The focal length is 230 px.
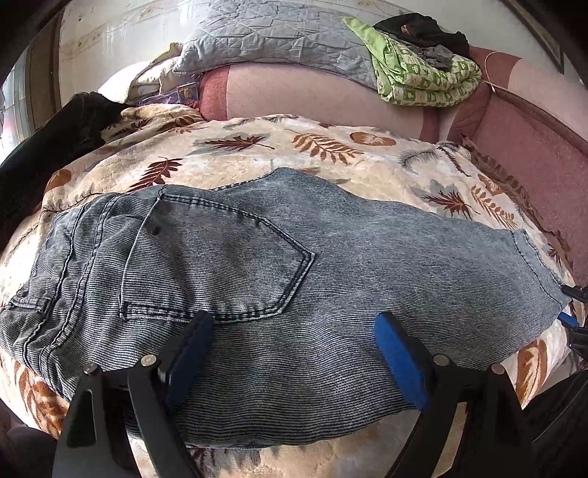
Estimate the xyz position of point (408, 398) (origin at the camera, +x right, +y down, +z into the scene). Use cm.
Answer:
(4.3, 5.4, 6.3)

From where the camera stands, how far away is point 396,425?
0.312 ft

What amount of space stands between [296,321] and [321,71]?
675 millimetres

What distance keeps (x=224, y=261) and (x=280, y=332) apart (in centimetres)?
5.8

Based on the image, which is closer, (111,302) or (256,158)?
(111,302)

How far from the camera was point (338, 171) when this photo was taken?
0.31m

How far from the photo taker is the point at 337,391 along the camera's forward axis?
86 millimetres

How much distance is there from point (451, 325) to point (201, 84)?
0.76 metres

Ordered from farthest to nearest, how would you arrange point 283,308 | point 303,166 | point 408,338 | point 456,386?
point 303,166 → point 283,308 → point 408,338 → point 456,386

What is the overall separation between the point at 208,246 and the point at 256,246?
0.04 meters

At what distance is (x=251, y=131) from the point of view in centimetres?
42.0

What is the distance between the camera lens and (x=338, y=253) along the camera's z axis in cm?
17.1

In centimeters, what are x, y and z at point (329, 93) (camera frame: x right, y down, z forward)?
(10.5, -45.5, 52.0)

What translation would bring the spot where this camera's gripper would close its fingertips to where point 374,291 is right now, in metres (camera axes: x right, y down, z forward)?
(0.055, -0.009, 0.013)

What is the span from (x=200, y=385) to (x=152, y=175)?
0.30 m

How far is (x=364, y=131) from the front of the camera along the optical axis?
0.53 meters

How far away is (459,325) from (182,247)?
203mm

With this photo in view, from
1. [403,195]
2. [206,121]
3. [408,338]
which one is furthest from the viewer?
[206,121]

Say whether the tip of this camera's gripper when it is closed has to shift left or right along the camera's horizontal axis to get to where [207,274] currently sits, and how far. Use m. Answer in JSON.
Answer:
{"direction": "left", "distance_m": 0.051}

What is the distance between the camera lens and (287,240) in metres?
0.18

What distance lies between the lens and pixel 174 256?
0.12 meters

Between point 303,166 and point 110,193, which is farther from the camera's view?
point 303,166

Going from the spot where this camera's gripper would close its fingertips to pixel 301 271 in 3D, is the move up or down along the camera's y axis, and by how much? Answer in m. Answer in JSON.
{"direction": "up", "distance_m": 0.022}

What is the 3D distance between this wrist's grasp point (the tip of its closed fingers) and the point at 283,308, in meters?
0.006

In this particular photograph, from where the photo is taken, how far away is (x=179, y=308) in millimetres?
108

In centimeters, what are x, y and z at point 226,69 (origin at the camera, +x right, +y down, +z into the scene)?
(-19.2, -53.0, 47.1)

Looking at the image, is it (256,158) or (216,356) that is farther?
(256,158)
